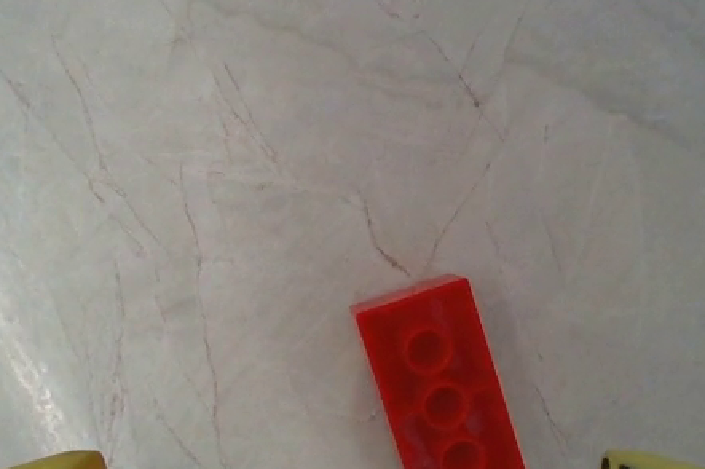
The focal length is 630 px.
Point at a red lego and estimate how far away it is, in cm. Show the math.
Location: (423, 335)
Opposite edges: (388, 420), (497, 385)
Apparent size = √((497 - 388)² + (420 - 385)²) = 114 px
Real size ≈ 3.1 cm
Depth = focal length × real size / apparent size = 630 × 3.1 / 114 = 17.1 cm
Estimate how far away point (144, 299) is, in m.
0.18
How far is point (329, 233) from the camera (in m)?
0.19
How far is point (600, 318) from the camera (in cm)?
19.4
